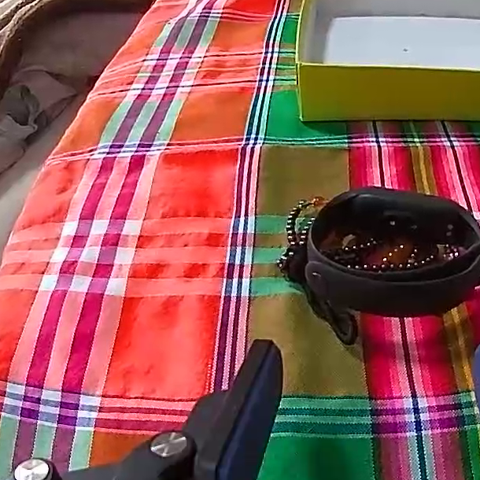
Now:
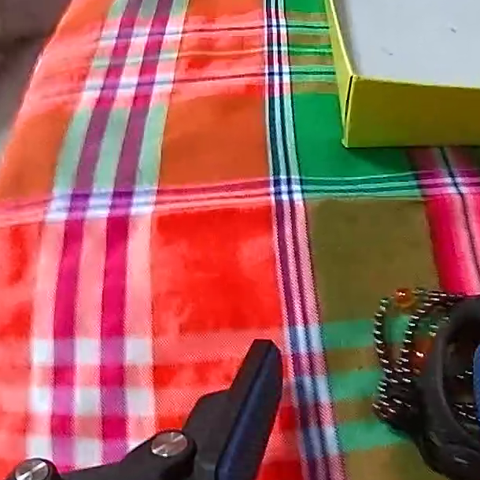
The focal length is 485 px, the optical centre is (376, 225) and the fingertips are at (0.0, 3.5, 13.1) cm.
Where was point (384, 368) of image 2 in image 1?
[290, 241]
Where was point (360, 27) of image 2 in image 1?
[333, 51]
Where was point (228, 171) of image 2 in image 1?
[217, 133]
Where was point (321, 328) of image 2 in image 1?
[256, 219]
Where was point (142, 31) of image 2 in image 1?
[175, 56]
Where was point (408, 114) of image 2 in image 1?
[347, 94]
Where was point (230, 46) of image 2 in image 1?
[235, 64]
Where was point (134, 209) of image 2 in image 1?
[150, 152]
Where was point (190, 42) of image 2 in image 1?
[208, 62]
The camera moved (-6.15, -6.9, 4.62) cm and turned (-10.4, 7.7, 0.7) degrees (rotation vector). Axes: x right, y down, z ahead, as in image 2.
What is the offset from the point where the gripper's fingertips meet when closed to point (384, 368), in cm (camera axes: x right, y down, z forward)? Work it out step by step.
Same point in image 1: (290, 241)
Lens distortion: small
With the camera's turn undone = (290, 241) rotated by (10.4, -7.7, -0.7) degrees = (219, 153)
Shift in y = 153 - 368 = -215 px
Pixels from centre = 153 - 225 = -72 px
Depth = (focal length * move down - pixels from centre * move ahead) / shift = (485 * (-6.9) - (-72) * 4.62) / (-215) = (-3346.5 - (-332.64)) / (-215) = -3013.86 / (-215) = 14.0 cm
Right of the camera ≈ 0.2 cm
Down from the camera ≈ 4.3 cm
From the fingertips = (right, down, depth) - fingertips = (0.2, 4.3, 14.0) - (0.0, 3.5, 13.1) = (0.2, 0.8, 0.9) cm
Would closing now pinch that exact spot? maybe
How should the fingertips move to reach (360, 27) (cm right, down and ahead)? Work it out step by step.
Same point in image 1: (333, 51)
Lens distortion: large, but it has little effect on this depth
With the camera's turn undone = (333, 51) rotated by (10.4, -7.7, -0.7) degrees = (256, -61)
Shift in x = 256 - 360 = -104 px
Pixels from centre = 256 - 376 = -120 px
Depth = (focal length * move right - pixels from centre * move ahead) / shift = (485 * (-6.15) - (-120) * 4.62) / (-104) = (-2982.75 - (-554.4)) / (-104) = -2428.35 / (-104) = 23.3 cm
Right of the camera ≈ -0.8 cm
Down from the camera ≈ -10.2 cm
From the fingertips = (right, down, depth) - fingertips = (-0.8, -10.2, 23.3) - (0.0, 3.5, 13.1) = (-0.8, -13.7, 10.2) cm
Would closing now pinch that exact spot? no
